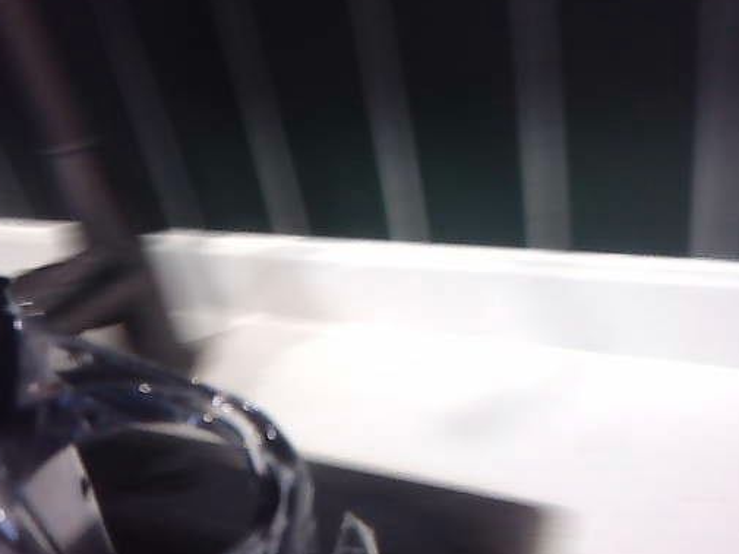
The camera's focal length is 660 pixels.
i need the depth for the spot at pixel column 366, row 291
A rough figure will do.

approximately 39 centimeters

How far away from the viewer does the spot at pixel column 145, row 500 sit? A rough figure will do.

approximately 30 centimeters

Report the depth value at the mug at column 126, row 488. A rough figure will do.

approximately 31 centimeters

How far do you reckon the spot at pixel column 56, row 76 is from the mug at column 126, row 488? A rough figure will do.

approximately 20 centimeters

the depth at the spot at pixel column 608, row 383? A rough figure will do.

approximately 34 centimeters

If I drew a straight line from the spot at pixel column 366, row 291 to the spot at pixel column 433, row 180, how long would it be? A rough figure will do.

approximately 8 centimeters

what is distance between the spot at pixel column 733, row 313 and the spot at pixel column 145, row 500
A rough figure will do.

approximately 29 centimeters

